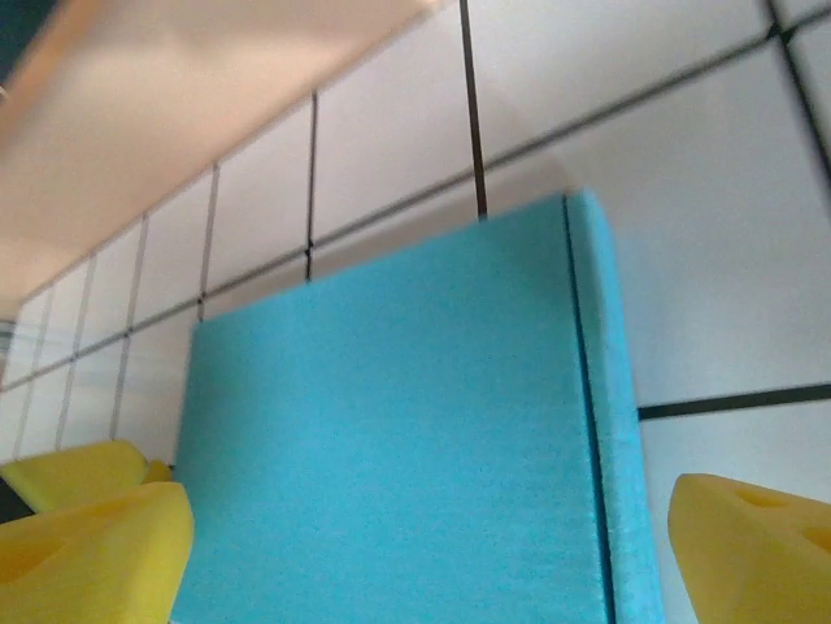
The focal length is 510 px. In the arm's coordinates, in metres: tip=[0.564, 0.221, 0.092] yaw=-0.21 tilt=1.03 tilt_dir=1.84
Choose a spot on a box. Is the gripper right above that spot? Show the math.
Box: pixel (403, 430)
Where the gripper would land: (537, 511)
Error right in the picture ~ -0.041 m
Error up in the picture ~ 0.025 m
Picture right, in the arm's axes = (cos(yaw), sin(yaw)) = (cos(-0.21), sin(-0.21)) = (0.978, -0.208)
Picture up, in the arm's axes = (-sin(yaw), cos(yaw)) = (0.208, 0.978)
Move = error right * picture right + error up * picture up = -0.041 * (0.978, -0.208) + 0.025 * (0.208, 0.978) = (-0.035, 0.033) m
Goal = tip + move = (0.564, 0.221) + (-0.035, 0.033) = (0.529, 0.254) m
Distance to move = sqrt((-0.035)**2 + 0.033**2) = 0.048 m
Lined up (within 0.02 m)? 0.048 >= 0.02, so no
